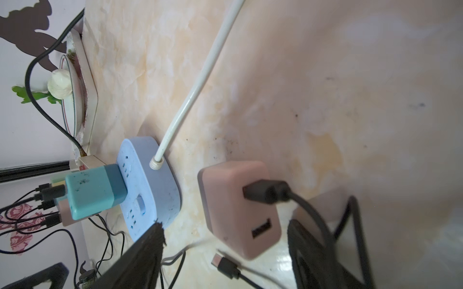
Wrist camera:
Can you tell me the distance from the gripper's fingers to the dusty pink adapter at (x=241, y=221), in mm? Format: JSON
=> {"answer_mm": 25}
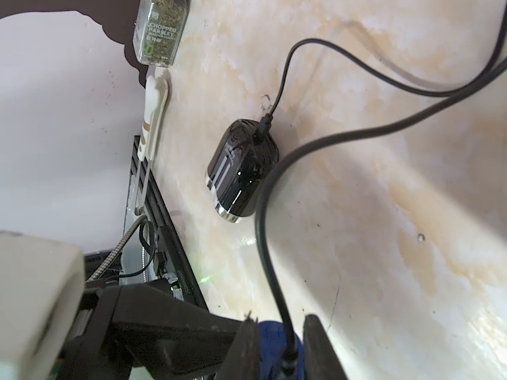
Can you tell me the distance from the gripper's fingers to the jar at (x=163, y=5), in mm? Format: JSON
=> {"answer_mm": 346}
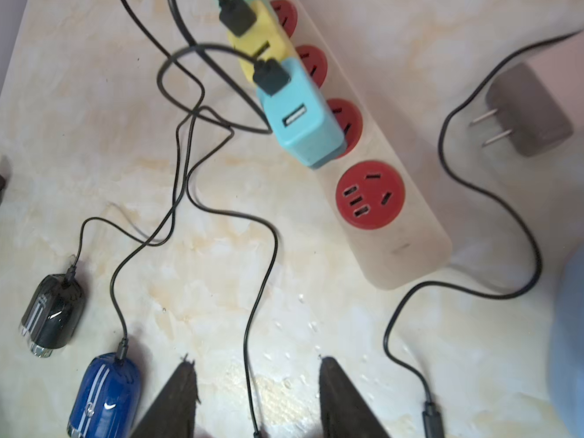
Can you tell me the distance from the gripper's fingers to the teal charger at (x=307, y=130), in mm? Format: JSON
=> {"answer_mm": 98}
